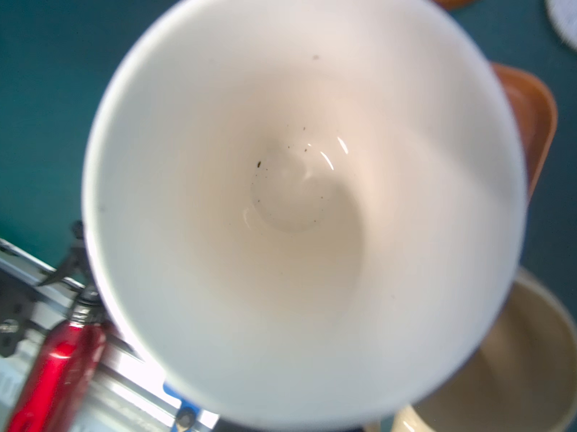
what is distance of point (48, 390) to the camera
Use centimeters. 21.1 centimeters
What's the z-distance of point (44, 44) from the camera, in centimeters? 24.9 centimeters
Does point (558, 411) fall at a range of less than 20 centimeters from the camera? yes
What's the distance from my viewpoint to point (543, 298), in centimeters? 12.8 centimeters
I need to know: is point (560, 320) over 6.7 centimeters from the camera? yes
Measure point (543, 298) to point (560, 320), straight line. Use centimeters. 1.0 centimeters
